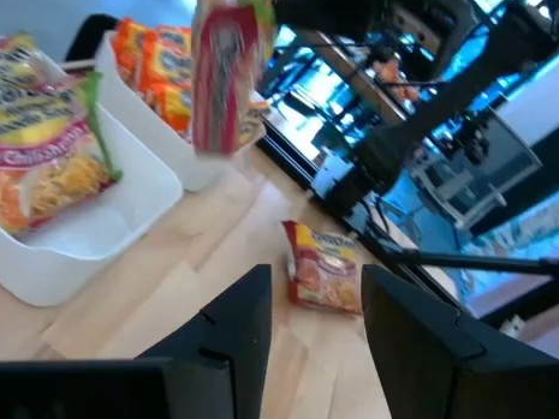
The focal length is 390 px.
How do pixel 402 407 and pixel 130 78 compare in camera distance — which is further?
pixel 130 78

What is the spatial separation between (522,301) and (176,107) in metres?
0.667

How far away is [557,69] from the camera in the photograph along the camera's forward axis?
3584 millimetres

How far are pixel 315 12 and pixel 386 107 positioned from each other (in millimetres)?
1851

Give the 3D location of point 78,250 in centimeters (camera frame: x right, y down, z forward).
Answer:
(-17.4, 3.5, 33.5)

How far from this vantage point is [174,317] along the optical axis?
359 mm

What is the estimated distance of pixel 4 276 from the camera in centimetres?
26.9

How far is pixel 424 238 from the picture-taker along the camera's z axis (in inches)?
123.10

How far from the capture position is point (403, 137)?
62.4cm

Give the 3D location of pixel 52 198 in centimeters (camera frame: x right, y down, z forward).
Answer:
(-17.6, -0.8, 30.1)

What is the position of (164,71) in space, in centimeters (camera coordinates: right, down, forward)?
(-13.3, -15.9, 44.8)

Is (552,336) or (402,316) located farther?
(552,336)

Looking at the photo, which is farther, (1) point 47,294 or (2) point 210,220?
(2) point 210,220

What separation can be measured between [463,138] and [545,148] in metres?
2.166

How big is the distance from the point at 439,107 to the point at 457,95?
30 millimetres

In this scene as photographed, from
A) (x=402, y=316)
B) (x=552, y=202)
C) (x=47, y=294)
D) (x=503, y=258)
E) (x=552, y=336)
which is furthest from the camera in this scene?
(x=552, y=202)

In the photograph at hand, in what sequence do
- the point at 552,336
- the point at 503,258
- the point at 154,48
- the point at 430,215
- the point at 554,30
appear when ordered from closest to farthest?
the point at 154,48 < the point at 554,30 < the point at 503,258 < the point at 552,336 < the point at 430,215

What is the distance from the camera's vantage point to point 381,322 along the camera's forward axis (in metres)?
0.089

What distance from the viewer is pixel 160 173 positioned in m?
0.353

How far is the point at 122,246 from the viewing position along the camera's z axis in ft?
0.893

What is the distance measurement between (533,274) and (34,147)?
2.427 ft

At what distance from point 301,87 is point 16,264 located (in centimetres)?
318.5

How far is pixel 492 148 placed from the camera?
102.84 inches
